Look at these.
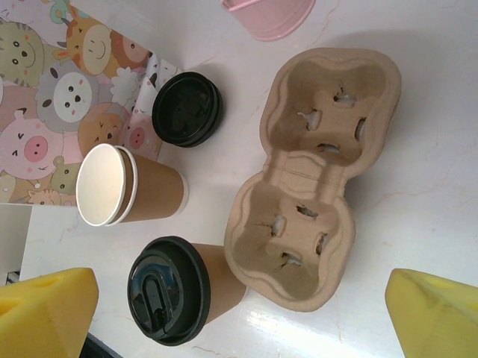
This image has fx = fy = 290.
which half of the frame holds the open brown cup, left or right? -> left
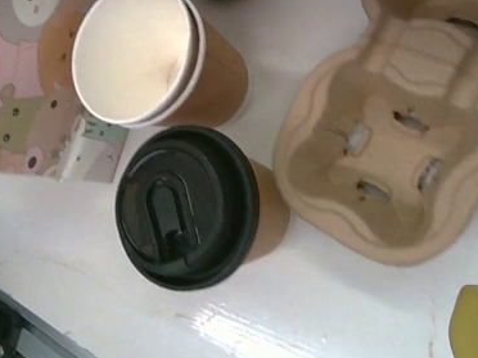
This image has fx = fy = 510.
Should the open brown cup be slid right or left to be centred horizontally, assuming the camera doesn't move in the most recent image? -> right
